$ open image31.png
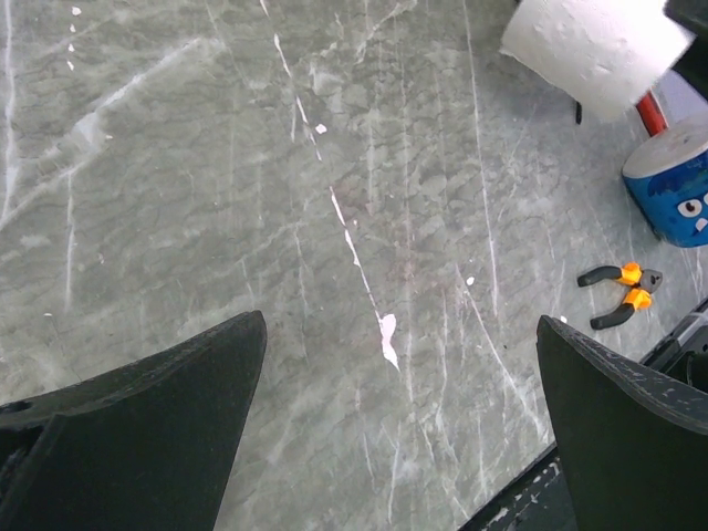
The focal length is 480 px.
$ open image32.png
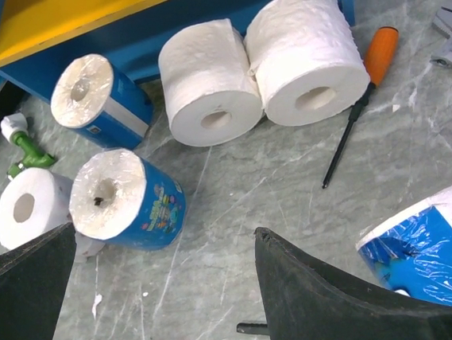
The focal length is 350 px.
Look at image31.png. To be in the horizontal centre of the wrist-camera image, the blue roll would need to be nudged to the left.
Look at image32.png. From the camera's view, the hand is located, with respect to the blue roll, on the right.
